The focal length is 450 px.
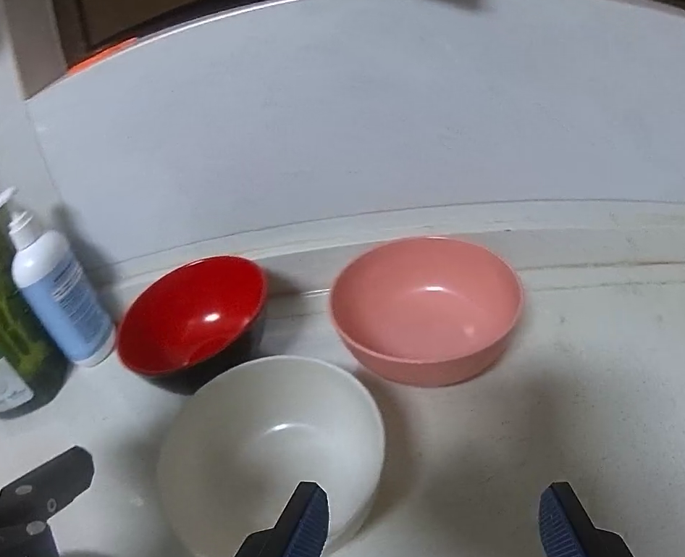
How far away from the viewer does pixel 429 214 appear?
35.4 cm

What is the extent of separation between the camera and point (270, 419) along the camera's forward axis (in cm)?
26.0

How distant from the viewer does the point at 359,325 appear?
0.997ft

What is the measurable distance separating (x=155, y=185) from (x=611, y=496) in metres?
0.395

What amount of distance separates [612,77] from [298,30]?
8.89 inches

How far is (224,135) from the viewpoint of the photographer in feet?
1.049

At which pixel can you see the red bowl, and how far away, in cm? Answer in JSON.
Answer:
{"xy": [193, 321], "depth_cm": 34.4}

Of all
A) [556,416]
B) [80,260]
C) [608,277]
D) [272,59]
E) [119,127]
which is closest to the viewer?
[556,416]

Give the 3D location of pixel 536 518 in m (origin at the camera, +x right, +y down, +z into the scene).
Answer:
(0.102, 0.128, 0.197)

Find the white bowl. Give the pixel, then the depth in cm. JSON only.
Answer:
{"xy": [271, 448], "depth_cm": 26.1}

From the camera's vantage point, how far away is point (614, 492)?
0.645 feet

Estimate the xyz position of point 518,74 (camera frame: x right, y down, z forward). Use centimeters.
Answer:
(11.6, -15.3, 28.1)

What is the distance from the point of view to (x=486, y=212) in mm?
350

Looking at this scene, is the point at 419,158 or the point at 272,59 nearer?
the point at 272,59

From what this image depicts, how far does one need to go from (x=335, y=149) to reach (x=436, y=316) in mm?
146

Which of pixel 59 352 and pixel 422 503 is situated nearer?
pixel 422 503

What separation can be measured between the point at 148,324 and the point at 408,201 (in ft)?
0.733

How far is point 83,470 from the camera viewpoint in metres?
0.142

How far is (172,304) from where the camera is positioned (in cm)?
33.9
